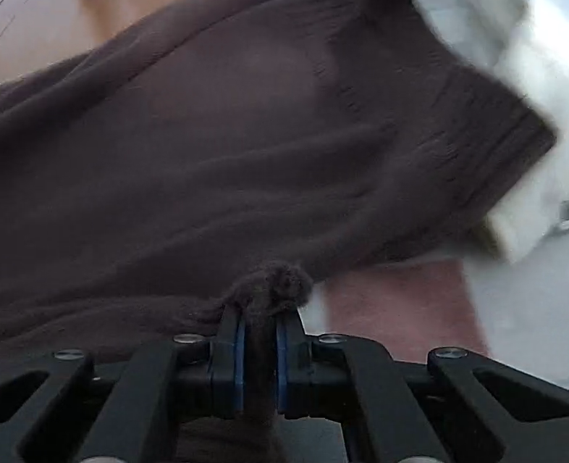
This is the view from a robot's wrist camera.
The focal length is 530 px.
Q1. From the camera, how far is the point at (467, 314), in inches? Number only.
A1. 9.2

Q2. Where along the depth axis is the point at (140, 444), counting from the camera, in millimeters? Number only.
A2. 64

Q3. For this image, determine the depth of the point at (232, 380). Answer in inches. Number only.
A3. 3.7

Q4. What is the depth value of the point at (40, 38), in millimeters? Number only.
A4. 589

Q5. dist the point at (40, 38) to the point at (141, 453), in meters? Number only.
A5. 0.653

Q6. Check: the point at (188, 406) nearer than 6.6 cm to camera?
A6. No.

